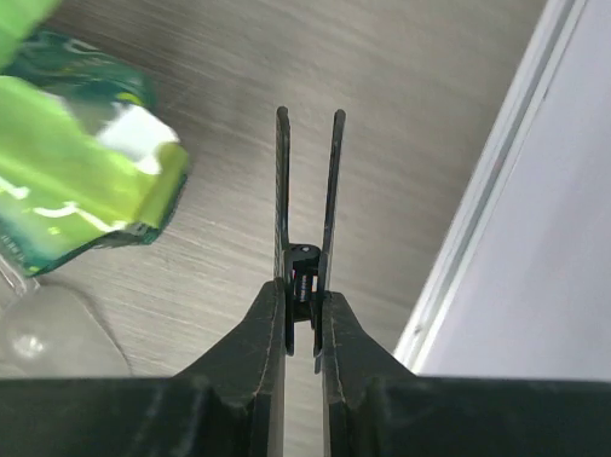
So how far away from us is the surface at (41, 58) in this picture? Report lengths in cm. 24.7 cm
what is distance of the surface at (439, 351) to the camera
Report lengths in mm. 413 mm
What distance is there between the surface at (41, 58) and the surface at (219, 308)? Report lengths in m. 0.216 m
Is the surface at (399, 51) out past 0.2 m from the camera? Yes
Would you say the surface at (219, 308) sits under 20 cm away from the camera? No
